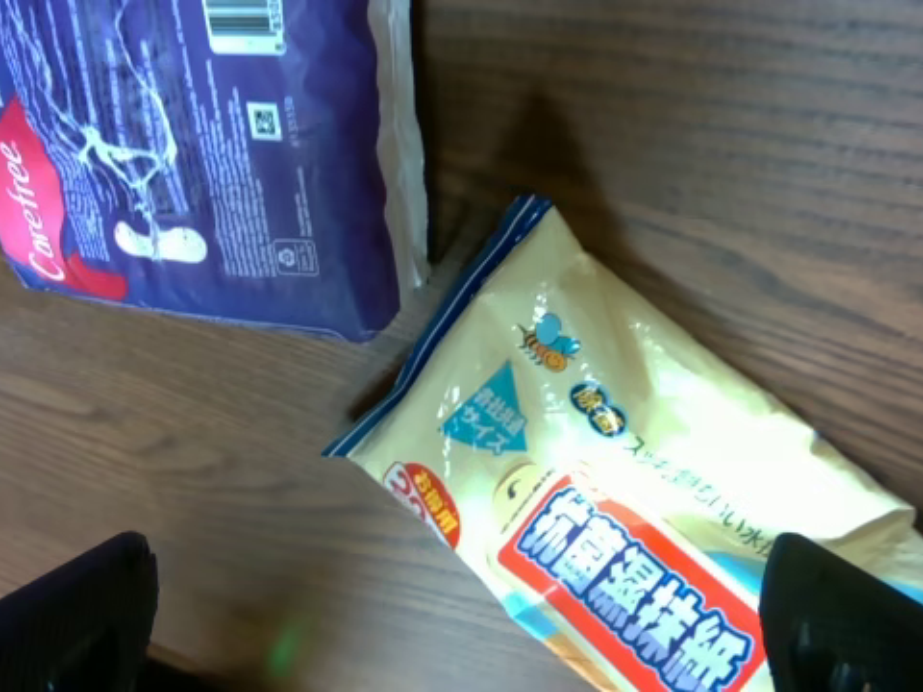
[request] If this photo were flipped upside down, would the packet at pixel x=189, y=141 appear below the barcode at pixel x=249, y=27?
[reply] no
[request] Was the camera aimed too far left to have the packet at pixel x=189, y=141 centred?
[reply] no
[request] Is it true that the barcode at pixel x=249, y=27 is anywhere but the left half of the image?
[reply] no
